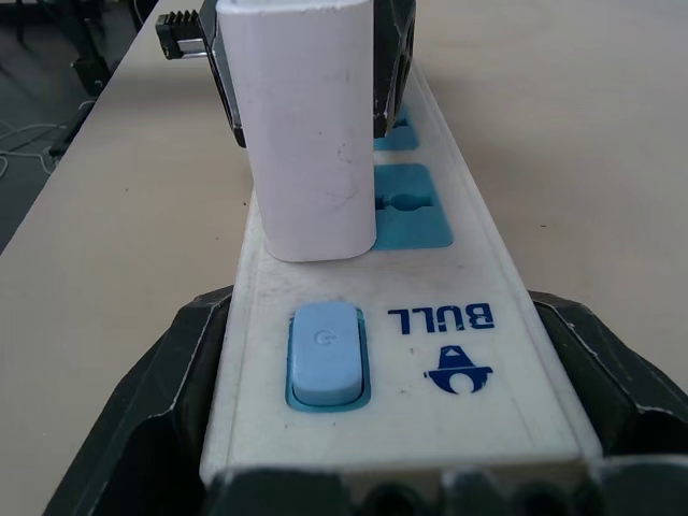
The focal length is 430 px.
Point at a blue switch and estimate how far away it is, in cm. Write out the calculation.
Location: (326, 364)
Edges: (320, 302), (329, 405)
Size in the image = √((329 - 320)² + (405 - 302)²) = 103 px
Real size ≈ 1.6 cm
Distance from the camera = focal length × real size / size in the image = 430 × 1.6 / 103 = 6.7 cm
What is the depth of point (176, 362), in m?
0.07
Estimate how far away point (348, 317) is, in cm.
6.9
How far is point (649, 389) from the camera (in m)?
0.06
